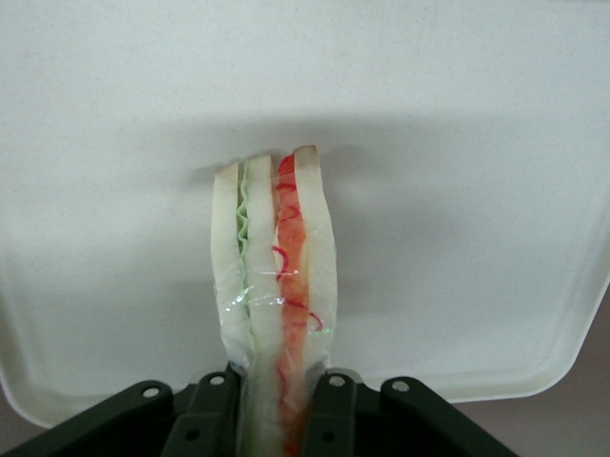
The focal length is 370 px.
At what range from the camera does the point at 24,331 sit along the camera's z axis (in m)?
0.21

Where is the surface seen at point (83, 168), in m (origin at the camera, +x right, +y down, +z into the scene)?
(-0.111, -0.032, 0.182)

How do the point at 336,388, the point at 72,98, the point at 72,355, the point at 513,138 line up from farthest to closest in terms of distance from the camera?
the point at 72,355, the point at 513,138, the point at 72,98, the point at 336,388

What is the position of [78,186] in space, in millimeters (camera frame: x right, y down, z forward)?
(-115, -24, 185)

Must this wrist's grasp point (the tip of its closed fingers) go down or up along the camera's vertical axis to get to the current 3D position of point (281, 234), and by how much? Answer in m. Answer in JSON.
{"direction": "up", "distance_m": 0.052}

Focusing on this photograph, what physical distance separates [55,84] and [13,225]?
77 millimetres

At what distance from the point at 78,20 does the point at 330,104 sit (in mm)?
115

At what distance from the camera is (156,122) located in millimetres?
177

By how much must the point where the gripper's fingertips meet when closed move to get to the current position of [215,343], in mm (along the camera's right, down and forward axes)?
(-46, 17, 71)

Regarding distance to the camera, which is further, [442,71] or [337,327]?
[337,327]

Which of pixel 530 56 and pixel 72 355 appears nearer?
pixel 530 56

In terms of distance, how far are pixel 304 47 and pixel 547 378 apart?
0.976 feet

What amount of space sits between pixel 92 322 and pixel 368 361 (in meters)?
0.18

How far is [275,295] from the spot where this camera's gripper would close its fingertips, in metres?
0.05

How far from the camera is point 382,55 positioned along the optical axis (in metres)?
0.18

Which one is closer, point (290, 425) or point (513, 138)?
point (290, 425)

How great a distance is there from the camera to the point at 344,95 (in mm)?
183

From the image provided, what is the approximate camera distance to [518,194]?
21.8cm

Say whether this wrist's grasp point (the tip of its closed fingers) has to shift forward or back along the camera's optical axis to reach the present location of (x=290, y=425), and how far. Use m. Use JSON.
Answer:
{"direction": "back", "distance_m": 0.047}

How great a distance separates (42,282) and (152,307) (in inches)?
2.35

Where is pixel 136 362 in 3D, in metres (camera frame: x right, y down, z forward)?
(-0.108, 0.082, 0.233)

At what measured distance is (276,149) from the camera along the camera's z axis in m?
0.19

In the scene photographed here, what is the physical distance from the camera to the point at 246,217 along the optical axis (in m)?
0.15

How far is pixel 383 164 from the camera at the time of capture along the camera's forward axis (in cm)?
20.0

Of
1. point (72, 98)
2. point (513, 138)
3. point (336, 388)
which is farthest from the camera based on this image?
point (513, 138)

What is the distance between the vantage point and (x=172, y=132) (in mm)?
180

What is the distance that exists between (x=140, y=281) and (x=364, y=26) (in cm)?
17.8
